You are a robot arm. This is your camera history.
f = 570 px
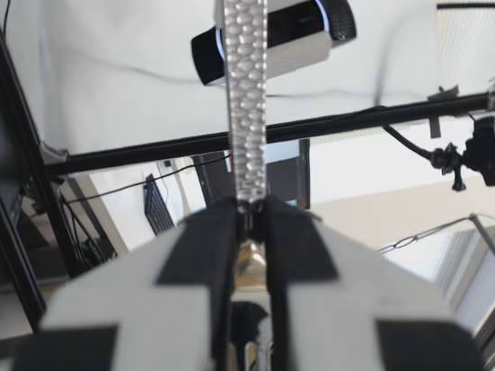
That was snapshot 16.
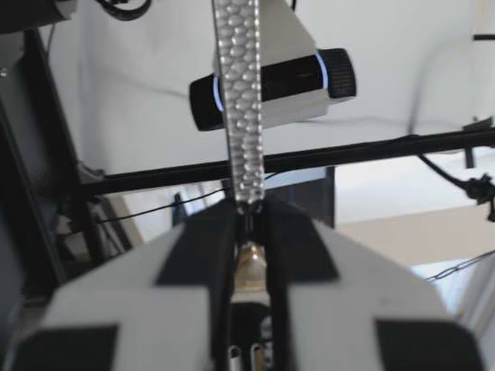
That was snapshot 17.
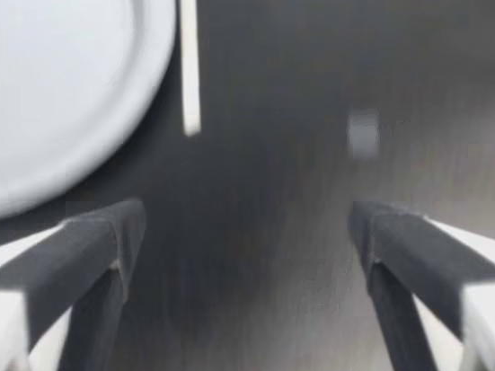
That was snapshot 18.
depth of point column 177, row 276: 33.1 cm
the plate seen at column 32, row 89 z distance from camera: 35.7 cm
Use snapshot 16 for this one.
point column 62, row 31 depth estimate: 83.9 cm
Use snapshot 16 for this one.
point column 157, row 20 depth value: 83.6 cm
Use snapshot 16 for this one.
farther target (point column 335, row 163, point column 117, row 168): point column 335, row 163
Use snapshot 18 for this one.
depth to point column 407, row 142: 35.6 cm
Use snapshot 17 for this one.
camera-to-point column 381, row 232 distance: 318.8 cm
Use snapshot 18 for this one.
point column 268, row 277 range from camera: 33.2 cm
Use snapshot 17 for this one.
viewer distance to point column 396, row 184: 279.4 cm
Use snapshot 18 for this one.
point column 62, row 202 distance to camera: 34.1 cm
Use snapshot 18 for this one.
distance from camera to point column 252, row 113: 35.9 cm
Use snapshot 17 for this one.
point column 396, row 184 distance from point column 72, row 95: 219.6 cm
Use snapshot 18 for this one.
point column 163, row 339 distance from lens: 32.2 cm
